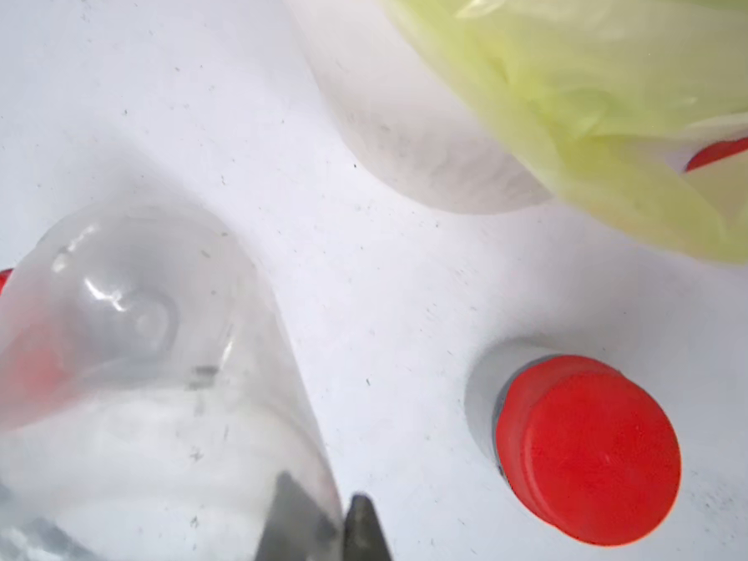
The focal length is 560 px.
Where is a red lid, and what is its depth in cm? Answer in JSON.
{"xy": [587, 445], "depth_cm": 23.2}
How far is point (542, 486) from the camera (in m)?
0.231
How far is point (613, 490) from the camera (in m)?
0.229
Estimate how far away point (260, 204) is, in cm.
39.2
